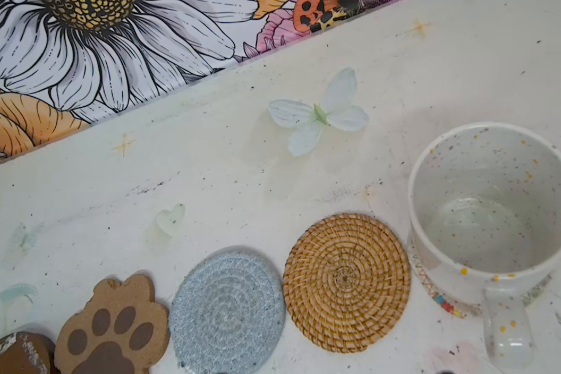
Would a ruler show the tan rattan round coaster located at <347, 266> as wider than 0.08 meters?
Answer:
Yep.
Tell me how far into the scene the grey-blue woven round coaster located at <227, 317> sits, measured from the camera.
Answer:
0.303 meters.
